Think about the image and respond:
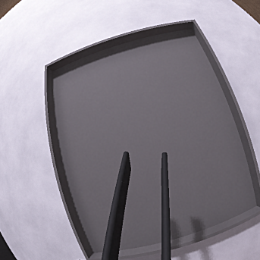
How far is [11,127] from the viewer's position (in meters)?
0.257

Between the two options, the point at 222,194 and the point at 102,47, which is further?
the point at 102,47

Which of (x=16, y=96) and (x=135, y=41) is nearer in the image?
(x=135, y=41)

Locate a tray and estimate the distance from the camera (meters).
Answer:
(147, 119), 0.209 meters

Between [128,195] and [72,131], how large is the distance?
0.118 metres

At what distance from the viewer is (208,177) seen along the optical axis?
0.182m

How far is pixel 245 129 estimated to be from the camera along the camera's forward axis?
0.166 meters

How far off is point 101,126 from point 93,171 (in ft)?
0.201

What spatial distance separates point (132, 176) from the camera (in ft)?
0.657

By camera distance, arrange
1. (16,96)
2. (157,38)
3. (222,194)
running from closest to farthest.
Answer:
(222,194), (157,38), (16,96)

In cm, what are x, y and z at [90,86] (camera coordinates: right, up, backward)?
(-6.0, 6.4, -23.3)

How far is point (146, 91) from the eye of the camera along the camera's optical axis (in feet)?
0.708

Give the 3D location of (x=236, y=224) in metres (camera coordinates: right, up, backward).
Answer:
(0.128, -0.122, -0.147)

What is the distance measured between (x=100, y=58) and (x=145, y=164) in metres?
0.177

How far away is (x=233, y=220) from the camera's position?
6.21 inches

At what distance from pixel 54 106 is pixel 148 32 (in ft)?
0.614

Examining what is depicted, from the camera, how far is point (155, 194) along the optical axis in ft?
0.627

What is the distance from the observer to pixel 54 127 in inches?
8.92
